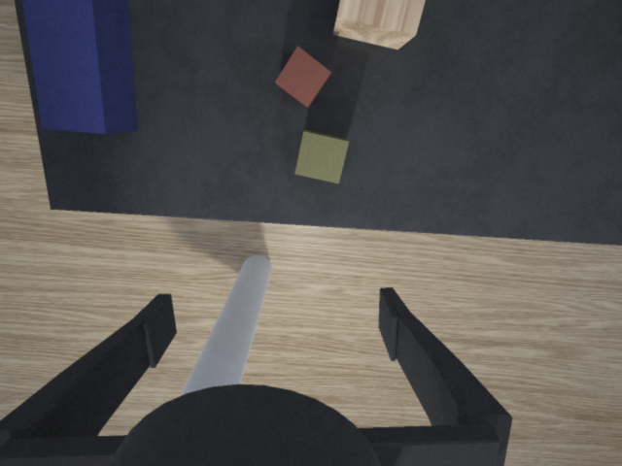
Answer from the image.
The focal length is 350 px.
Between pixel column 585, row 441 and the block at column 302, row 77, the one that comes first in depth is the block at column 302, row 77.
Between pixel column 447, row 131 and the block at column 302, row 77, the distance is 12.9cm.
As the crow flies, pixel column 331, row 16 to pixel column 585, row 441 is 172.4cm.
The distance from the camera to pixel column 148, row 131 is 29.6cm.
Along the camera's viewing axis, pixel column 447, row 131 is 29.3cm out.
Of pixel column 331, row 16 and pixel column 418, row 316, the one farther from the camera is pixel column 418, row 316.
